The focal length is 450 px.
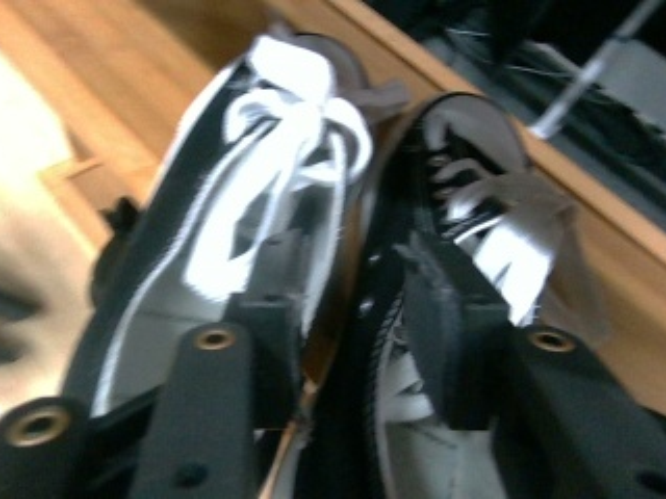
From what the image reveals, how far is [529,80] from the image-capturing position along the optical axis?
1311 millimetres

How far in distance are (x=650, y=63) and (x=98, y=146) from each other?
1.474 meters

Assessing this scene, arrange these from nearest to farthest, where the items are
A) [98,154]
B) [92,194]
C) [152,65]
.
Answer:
[98,154]
[152,65]
[92,194]

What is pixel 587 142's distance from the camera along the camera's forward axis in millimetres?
1271

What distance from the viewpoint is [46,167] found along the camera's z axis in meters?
0.407

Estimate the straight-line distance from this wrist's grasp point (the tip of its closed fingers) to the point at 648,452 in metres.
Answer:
0.071

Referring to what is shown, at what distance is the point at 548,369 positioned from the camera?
0.217 feet

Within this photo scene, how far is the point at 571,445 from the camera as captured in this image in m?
0.054

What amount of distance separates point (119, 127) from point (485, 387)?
0.219m

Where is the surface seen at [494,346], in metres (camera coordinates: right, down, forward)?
(0.027, 0.016, 0.078)

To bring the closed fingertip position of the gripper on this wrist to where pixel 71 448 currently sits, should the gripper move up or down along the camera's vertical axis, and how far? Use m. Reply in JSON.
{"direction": "down", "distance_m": 0.017}

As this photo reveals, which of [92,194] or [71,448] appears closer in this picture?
[71,448]

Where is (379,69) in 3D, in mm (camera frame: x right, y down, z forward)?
(31, -121, 304)

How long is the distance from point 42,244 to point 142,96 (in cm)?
21.5

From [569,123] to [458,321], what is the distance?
4.515ft

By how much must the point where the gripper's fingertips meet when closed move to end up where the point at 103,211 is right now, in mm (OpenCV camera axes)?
(-212, -42, 287)

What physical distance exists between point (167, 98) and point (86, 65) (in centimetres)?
5.0

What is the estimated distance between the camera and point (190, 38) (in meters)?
0.278

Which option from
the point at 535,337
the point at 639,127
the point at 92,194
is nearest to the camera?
the point at 535,337

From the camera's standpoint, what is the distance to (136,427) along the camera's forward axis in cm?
6.4

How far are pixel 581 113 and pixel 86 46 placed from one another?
51.88 inches

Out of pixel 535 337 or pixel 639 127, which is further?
pixel 639 127

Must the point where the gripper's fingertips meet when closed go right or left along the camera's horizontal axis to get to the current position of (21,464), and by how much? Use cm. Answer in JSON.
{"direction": "left", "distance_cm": 3.8}

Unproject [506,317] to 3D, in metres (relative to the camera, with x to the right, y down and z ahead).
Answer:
(0.029, 0.011, 0.077)

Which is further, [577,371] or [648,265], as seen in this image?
[648,265]

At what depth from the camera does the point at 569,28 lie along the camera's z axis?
1.284 metres

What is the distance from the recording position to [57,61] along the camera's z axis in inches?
9.51
